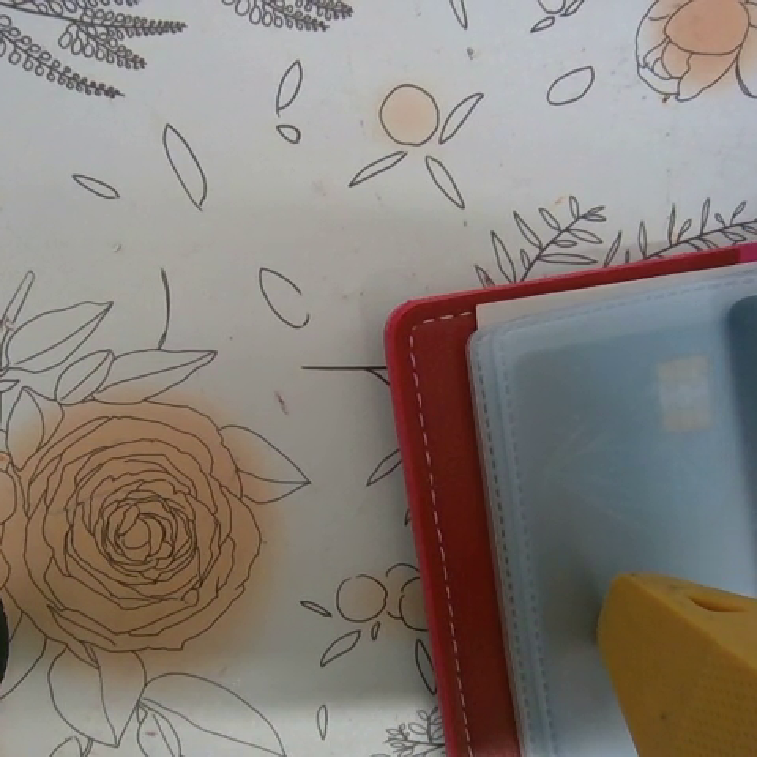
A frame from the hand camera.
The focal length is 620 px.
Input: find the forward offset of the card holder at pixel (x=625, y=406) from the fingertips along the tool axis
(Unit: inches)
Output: roughly 0.6 in
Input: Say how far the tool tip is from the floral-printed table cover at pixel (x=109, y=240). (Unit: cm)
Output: roughly 6.3 cm
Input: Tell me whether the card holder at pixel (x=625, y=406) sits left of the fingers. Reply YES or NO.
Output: NO
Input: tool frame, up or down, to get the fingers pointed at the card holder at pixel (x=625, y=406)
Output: up
